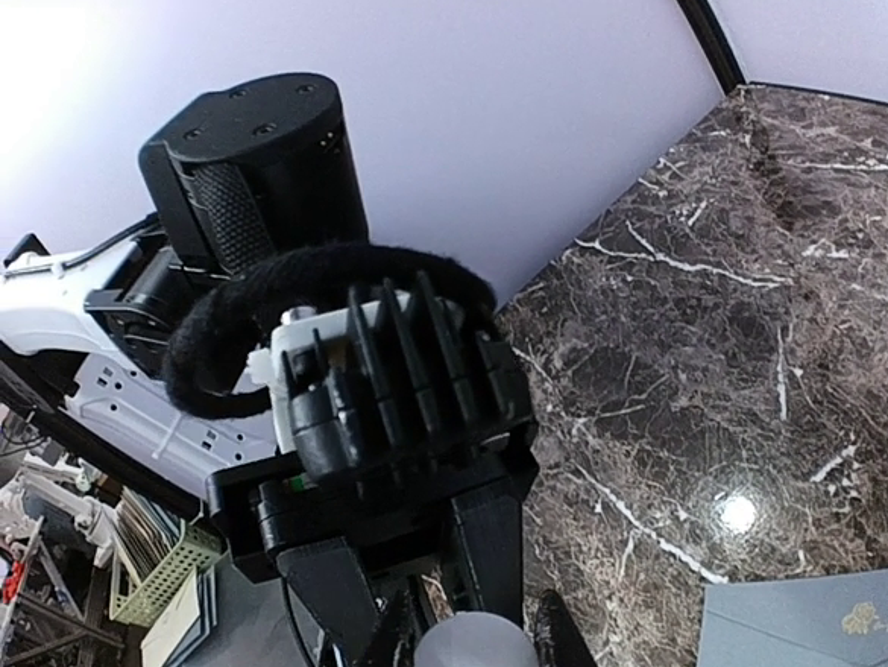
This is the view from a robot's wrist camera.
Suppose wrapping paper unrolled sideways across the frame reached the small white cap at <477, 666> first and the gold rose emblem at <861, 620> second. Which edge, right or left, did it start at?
left

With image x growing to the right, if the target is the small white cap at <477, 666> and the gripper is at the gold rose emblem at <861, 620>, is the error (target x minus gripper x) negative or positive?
negative

